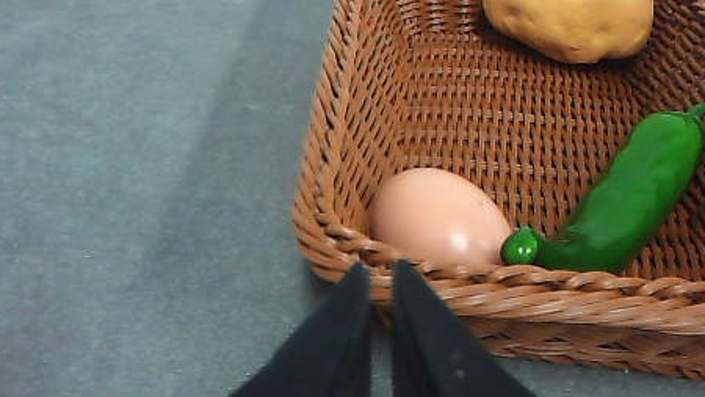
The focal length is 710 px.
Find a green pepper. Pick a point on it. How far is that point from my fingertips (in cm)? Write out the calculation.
Where the fingertips would meet: pixel (387, 283), depth ≈ 12.3 cm
Green pepper: pixel (629, 201), depth ≈ 27.9 cm
Ahead = object depth - fingertip depth = 27.9 - 12.3 = 15.6 cm
Right of the fingertips ≈ 9.6 cm
Down from the fingertips ≈ 0.5 cm
Total distance = sqrt(ahead^2 + right^2 + down^2) = sqrt(15.6^2 + 9.6^2 + 0.5^2) = 18.3 cm
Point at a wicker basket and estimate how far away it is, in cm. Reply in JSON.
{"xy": [466, 83], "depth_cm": 39.7}
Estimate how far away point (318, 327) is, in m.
0.10
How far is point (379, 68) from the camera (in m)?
0.36
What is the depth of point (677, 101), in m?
0.36
